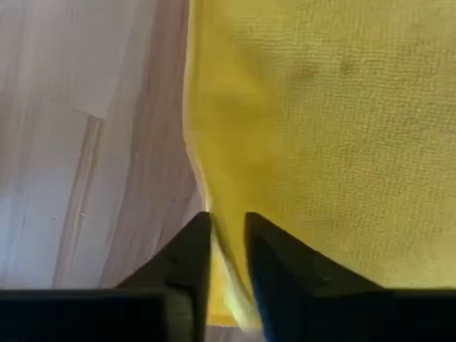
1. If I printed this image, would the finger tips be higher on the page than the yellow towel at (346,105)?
No.
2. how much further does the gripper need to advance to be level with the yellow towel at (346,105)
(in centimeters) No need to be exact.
3 centimeters.
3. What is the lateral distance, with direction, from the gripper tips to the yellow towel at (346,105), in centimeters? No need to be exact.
Right 5 centimeters.
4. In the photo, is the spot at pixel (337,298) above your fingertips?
No.
